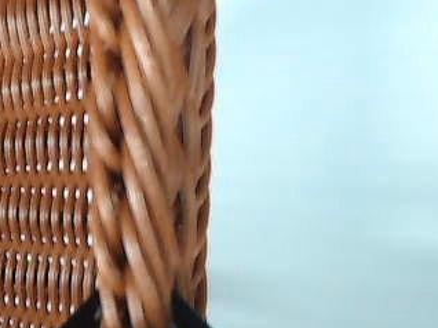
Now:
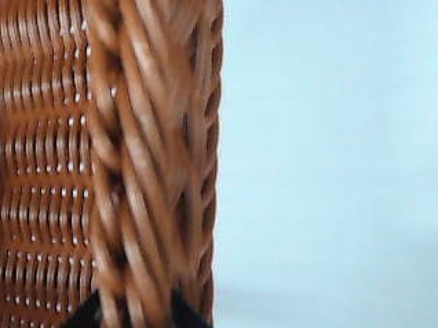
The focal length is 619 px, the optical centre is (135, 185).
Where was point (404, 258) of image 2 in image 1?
[403, 260]
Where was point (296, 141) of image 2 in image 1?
[301, 136]
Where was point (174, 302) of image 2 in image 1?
on the gripper
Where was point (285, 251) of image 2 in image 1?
[283, 246]
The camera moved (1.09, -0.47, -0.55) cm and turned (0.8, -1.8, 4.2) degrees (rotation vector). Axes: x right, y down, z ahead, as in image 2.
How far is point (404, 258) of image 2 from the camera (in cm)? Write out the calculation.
Same point in image 1: (403, 260)
Lens distortion: small
Corrected for the turn = (403, 260) rotated by (-0.8, 1.8, -4.2) degrees = (432, 249)
Disparity in x = 432 − 404 = 28 px
Pixels from centre = 432 − 135 = 297 px
Depth = (focal length × move right − pixels from centre × move ahead) ÷ disparity = (619 × 1.09 − 297 × (-0.55)) ÷ 28 = (674.71 − (-163.35)) ÷ 28 = 838.06 ÷ 28 = 29.9 cm
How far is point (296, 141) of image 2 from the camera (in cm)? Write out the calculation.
Same point in image 1: (301, 136)
Lens distortion: small
Corrected for the turn = (301, 136) rotated by (-0.8, 1.8, -4.2) degrees = (318, 131)
Disparity in x = 318 − 296 = 22 px
Pixels from centre = 318 − 135 = 183 px
Depth = (focal length × move right − pixels from centre × move ahead) ÷ disparity = (619 × 1.09 − 183 × (-0.55)) ÷ 22 = (674.71 − (-100.65)) ÷ 22 = 775.36 ÷ 22 = 35.2 cm
